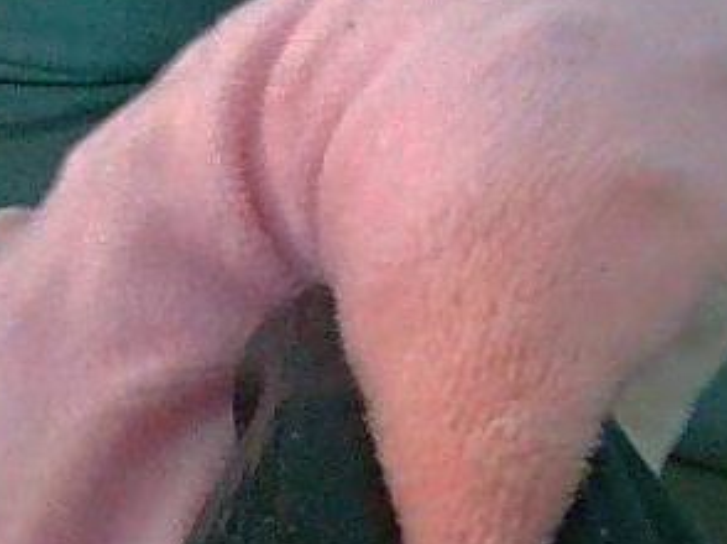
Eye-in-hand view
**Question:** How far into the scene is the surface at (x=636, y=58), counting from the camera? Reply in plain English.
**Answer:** It's 82 millimetres away.

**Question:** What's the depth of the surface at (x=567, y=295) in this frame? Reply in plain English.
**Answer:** It's about 67 millimetres away.

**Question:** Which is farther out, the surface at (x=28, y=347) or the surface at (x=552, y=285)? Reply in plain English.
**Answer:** That would be the surface at (x=28, y=347).

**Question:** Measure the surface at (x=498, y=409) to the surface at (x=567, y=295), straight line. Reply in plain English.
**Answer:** They're about 9 millimetres apart.

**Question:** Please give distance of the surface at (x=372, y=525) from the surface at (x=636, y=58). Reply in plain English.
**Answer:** ~44 millimetres

